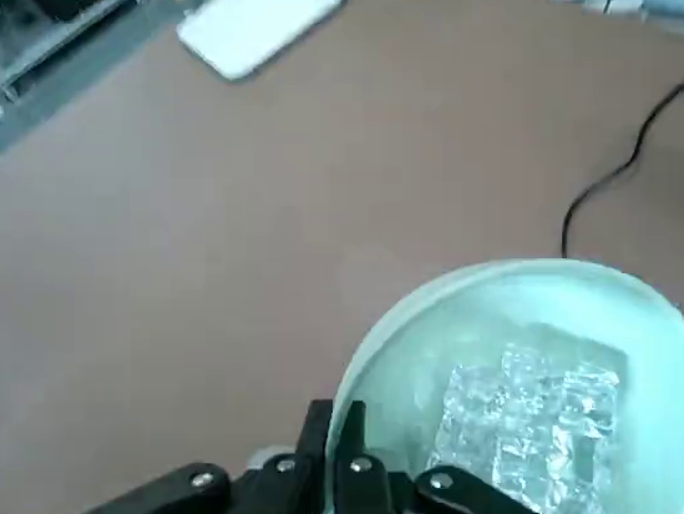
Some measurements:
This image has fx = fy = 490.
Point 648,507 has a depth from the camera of 15 cm.
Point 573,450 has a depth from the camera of 17 cm.
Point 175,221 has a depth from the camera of 62 cm.
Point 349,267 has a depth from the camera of 48 cm.
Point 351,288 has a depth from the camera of 46 cm.
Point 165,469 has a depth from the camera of 43 cm.
